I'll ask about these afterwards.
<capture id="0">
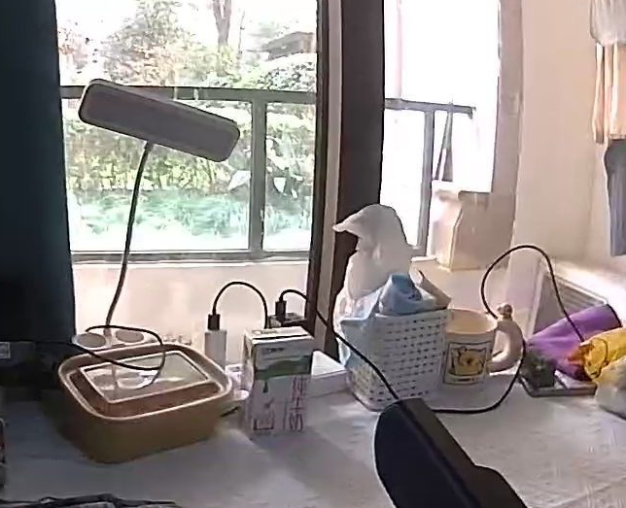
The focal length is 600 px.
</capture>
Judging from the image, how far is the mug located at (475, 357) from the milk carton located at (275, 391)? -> 10.6 inches
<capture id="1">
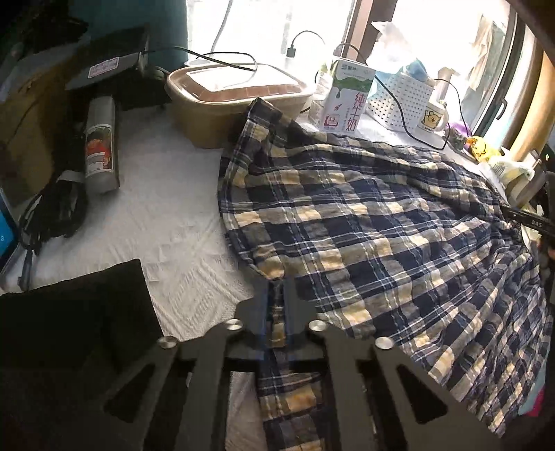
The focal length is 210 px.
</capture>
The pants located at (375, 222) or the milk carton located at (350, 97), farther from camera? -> the milk carton
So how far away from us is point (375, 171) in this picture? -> 8.3 inches
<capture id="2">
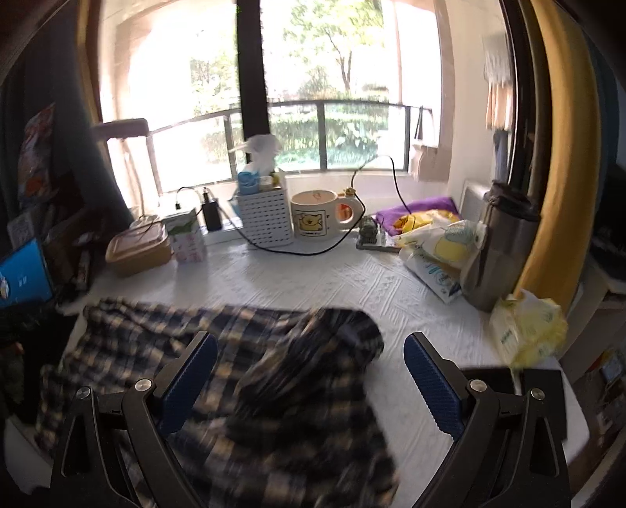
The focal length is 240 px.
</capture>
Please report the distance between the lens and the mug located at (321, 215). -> 17.7 inches
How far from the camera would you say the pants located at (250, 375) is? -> 7.2 inches
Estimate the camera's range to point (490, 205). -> 8.8 inches
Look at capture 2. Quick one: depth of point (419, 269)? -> 13.7 inches
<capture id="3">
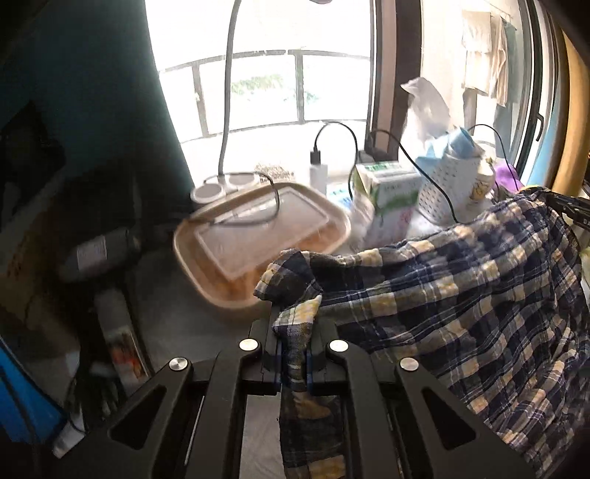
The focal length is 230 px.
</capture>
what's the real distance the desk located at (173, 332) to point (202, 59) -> 68.2 inches
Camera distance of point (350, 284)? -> 5.3 inches
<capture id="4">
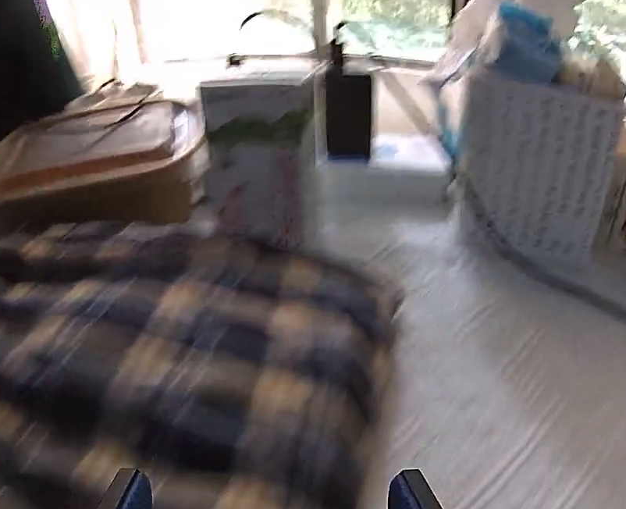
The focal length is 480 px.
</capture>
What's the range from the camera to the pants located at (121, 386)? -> 6.0 inches
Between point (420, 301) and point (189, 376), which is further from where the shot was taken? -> point (420, 301)
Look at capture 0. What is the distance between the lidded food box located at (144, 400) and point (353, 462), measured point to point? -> 8.4 inches
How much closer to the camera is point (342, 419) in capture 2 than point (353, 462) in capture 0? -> 16.3 inches
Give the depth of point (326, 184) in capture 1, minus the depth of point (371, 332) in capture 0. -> -18.8 inches
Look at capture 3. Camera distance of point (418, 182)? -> 8.1 inches
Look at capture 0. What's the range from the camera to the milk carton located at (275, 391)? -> 23.5 inches
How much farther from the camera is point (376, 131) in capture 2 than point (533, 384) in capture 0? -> 41.8 inches
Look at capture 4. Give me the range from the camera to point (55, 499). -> 4.8 inches
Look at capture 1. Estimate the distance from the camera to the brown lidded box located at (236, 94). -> 6.8 inches
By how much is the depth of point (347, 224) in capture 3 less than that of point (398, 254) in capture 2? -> 7.6 inches
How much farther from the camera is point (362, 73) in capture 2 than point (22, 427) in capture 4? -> 52.4 inches
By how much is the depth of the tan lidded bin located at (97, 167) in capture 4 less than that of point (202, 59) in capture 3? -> 31.9 inches
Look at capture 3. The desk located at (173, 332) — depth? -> 7.5 inches
